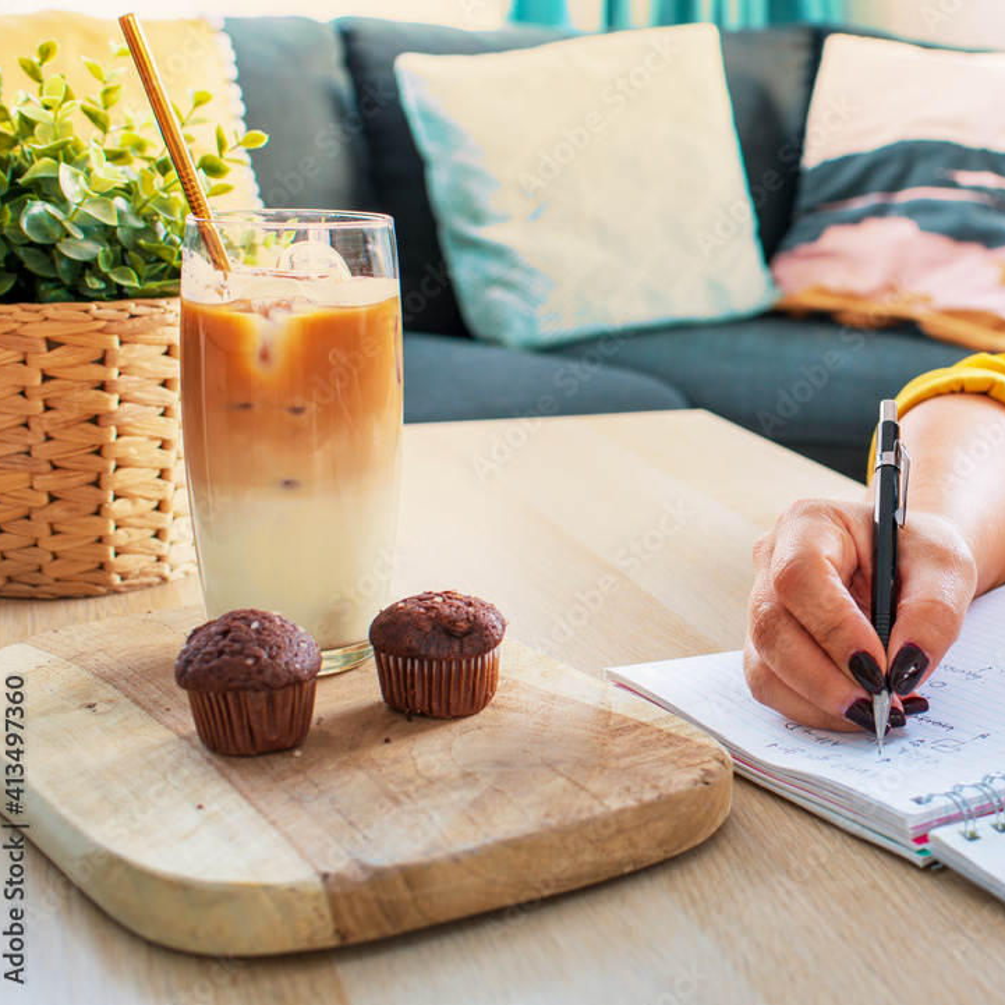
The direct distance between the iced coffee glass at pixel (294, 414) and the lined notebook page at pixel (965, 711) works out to 10in.
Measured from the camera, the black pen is 26in away.
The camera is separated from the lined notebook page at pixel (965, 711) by 26in.
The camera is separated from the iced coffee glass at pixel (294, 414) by 26in.
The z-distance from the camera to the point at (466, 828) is 22in.
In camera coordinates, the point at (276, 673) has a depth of 23in.
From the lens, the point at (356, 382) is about 26in away.
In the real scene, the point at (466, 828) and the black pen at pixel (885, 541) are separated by 8in, point to point.
